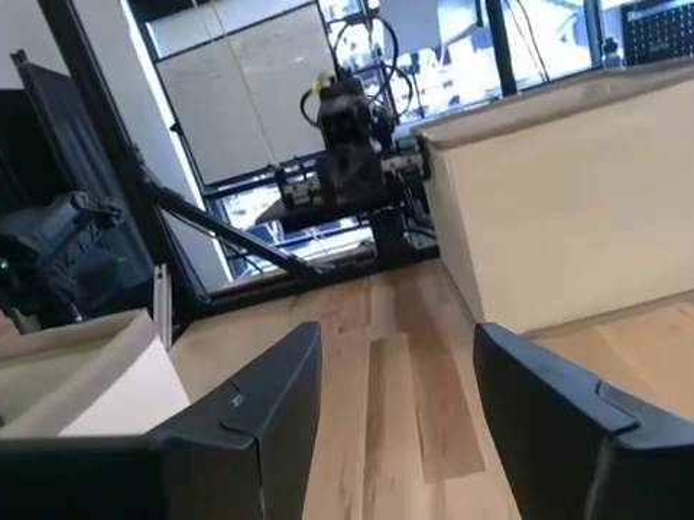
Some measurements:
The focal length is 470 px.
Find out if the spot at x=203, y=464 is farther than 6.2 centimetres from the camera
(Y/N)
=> N
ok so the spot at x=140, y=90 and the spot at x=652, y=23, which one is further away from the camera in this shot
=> spot at x=140, y=90
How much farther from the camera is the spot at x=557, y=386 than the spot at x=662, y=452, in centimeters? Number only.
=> 2.2
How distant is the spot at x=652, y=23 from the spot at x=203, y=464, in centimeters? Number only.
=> 271.8
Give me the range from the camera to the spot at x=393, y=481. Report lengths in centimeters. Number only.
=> 33.5
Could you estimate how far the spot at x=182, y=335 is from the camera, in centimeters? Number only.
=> 76.7
